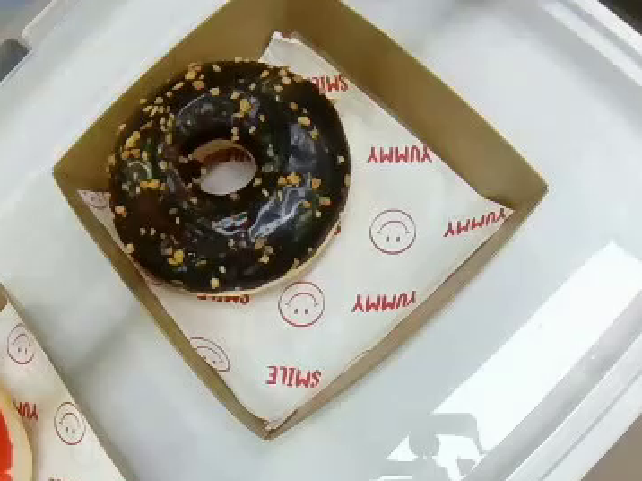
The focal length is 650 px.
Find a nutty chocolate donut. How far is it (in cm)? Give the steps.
Pixel: (196, 239)
Edge pixels: (112, 188), (349, 164)
Apparent size = sqrt((349 - 112)^2 + (188 - 164)^2) = 238 px
Actual size ≈ 9.0 cm
Distance = focal length * actual size / apparent size = 650 * 9.0 / 238 = 24.6 cm
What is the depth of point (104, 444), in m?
0.251
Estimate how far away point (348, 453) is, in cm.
23.5
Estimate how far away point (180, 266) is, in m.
0.234
